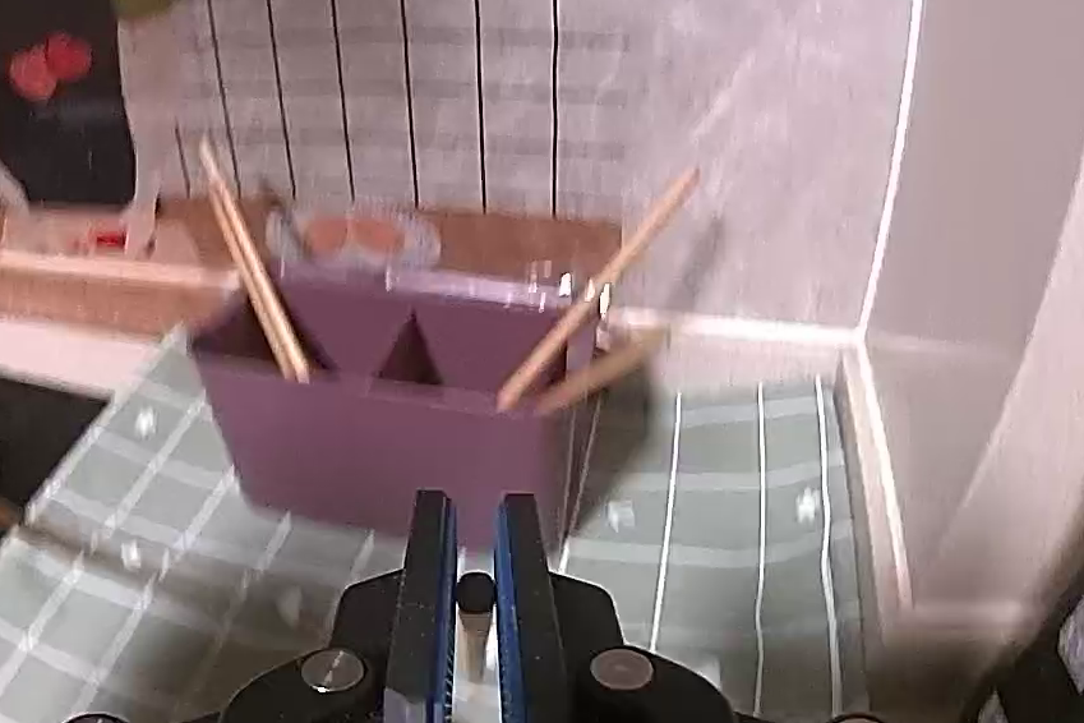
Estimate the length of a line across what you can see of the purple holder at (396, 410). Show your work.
Actual span ≈ 12.5 cm
Edge pixels: (367, 528), (401, 289)
Span in pixels = √((401 − 367)² + (528 − 289)²) = 241 px
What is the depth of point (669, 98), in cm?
38.8
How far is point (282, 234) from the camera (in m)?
0.497
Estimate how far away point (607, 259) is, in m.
0.446
